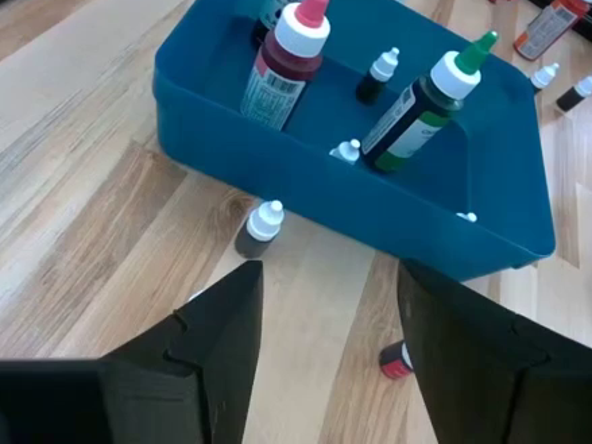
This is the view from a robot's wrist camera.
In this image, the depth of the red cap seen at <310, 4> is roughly 22.1 centimeters.
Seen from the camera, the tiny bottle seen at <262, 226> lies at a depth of 23.6 centimeters.
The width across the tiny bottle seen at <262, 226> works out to 1.8 centimeters.
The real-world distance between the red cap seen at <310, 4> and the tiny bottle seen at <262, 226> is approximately 11.7 centimeters.
